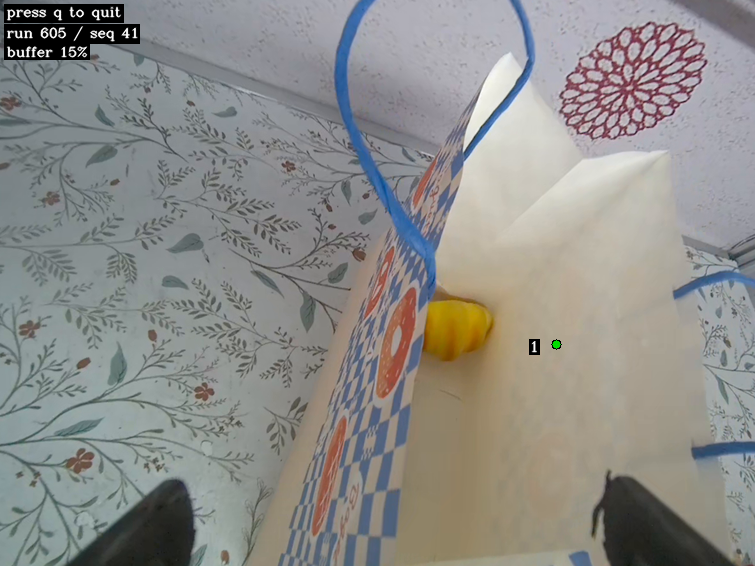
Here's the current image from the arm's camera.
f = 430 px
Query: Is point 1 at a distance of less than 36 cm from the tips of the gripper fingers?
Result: Yes
